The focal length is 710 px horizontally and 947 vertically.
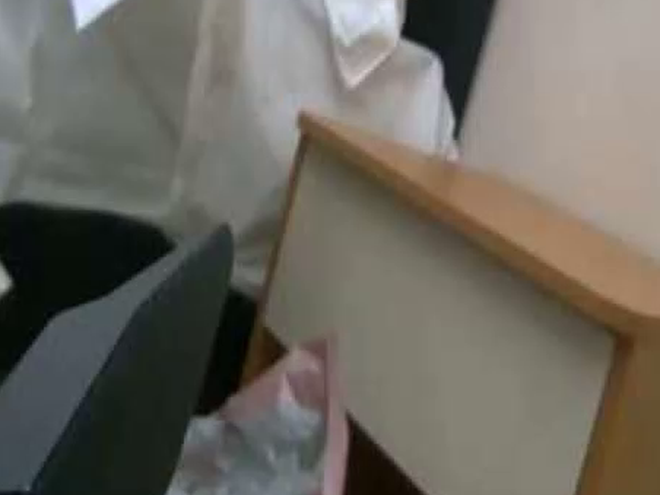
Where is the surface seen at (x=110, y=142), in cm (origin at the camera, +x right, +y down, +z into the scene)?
(-17.7, -6.7, 62.4)

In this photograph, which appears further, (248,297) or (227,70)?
(248,297)

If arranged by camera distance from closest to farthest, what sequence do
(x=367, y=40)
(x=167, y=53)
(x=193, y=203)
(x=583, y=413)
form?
(x=583, y=413), (x=167, y=53), (x=193, y=203), (x=367, y=40)

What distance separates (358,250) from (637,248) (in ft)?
1.12

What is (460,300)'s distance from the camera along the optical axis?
0.53m

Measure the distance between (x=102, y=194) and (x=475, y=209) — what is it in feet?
1.03

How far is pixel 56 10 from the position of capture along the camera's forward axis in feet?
1.91

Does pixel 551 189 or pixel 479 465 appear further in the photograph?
pixel 551 189

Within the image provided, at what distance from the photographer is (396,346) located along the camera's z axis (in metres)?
0.59

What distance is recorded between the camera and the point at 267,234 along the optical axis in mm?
783

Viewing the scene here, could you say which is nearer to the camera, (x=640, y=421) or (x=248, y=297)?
(x=640, y=421)

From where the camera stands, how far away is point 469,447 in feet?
1.71

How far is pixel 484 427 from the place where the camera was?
50.9 centimetres

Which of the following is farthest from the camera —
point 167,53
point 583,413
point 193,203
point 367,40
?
point 367,40

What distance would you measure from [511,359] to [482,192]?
0.22 m

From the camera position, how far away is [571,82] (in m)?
0.84

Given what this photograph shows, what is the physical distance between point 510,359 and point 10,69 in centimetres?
40.7

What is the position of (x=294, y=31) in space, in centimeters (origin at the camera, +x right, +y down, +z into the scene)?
(-3.7, -17.6, 77.9)

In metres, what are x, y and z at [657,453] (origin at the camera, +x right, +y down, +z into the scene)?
(0.228, 0.109, 0.476)

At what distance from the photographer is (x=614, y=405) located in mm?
431

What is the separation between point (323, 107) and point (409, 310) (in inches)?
11.51

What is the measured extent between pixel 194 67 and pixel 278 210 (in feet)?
0.77

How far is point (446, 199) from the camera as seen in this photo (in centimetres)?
54.6
